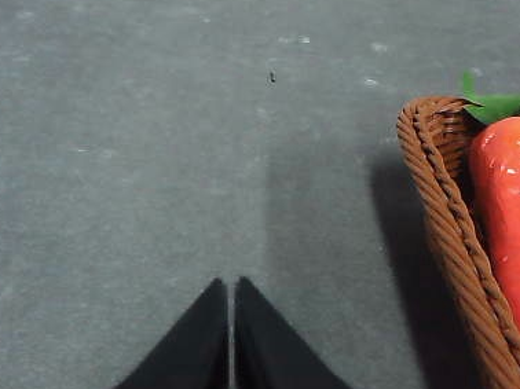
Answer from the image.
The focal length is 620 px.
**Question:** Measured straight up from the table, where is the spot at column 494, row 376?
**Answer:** 6.0cm.

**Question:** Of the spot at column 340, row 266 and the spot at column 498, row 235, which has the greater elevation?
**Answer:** The spot at column 498, row 235.

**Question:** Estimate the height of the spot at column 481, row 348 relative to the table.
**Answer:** 5.9cm.

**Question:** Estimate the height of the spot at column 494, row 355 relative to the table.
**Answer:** 6.3cm.

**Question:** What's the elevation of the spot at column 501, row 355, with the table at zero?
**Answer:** 6.5cm.

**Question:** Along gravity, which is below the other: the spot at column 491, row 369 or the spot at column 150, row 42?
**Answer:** The spot at column 150, row 42.

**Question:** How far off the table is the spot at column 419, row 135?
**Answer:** 6.7cm.

